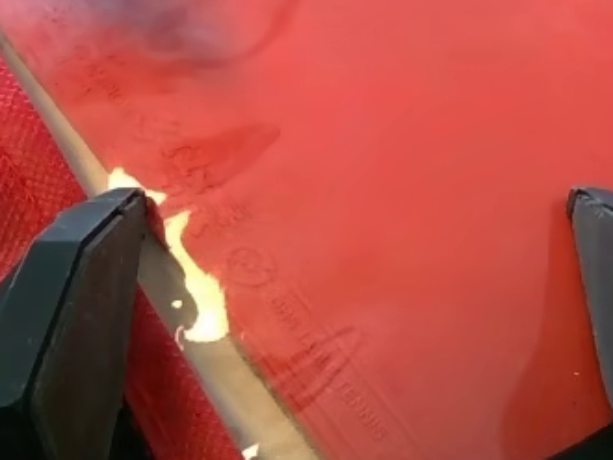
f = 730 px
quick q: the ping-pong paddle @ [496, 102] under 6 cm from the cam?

No.

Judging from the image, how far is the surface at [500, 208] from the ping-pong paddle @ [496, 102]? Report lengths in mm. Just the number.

18

